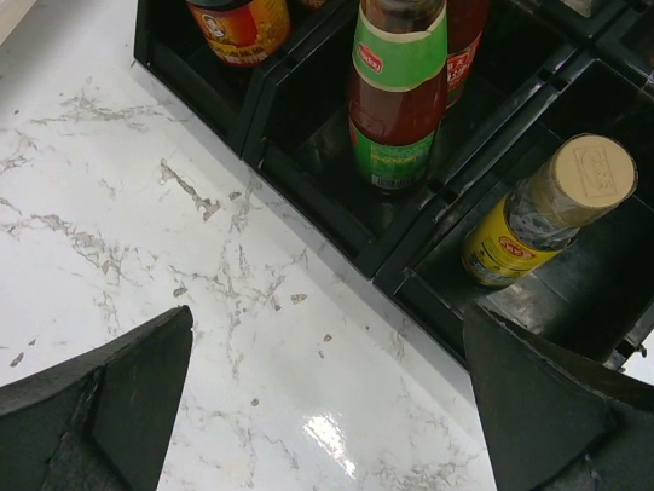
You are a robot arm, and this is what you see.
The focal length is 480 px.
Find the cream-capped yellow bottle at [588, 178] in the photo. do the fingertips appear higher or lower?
Lower

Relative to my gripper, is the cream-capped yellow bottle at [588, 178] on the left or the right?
Right

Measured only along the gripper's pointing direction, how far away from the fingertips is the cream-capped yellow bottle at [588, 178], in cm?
About 4.8 cm

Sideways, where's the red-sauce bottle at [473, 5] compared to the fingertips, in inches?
Right by 2.9 in

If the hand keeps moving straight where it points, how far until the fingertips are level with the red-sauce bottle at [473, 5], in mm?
About 167 mm

